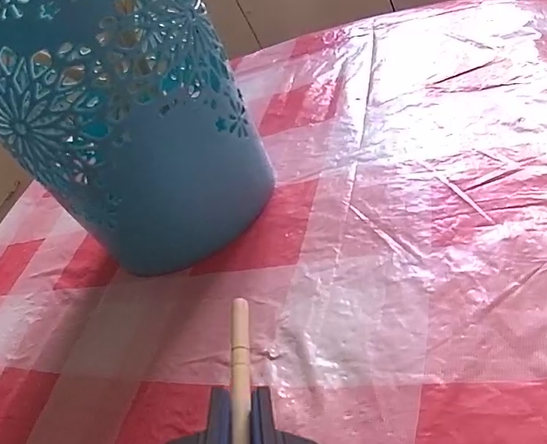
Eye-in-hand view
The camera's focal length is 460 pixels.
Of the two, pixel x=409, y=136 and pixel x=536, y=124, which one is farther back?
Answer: pixel x=409, y=136
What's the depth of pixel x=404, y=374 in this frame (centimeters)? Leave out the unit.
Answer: 13
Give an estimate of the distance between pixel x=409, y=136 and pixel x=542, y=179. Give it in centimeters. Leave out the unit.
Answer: 7
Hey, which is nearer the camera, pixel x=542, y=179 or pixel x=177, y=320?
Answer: pixel x=542, y=179
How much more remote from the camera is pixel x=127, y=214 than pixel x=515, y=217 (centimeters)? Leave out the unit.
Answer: 4
